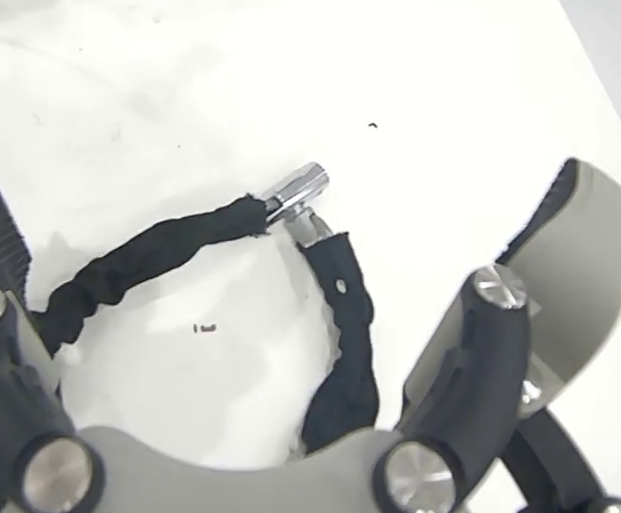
Which lies at a shorter distance from the camera: point 467,442 or point 19,203?
point 467,442
What's the distance from my viewpoint to point 163,438, in cm?
25.1 centimeters
depth check: point 267,251 beyond point 558,411? (yes/no)
no
How far is point 19,347 from where the picture was taken, in cm?
8.0 centimeters
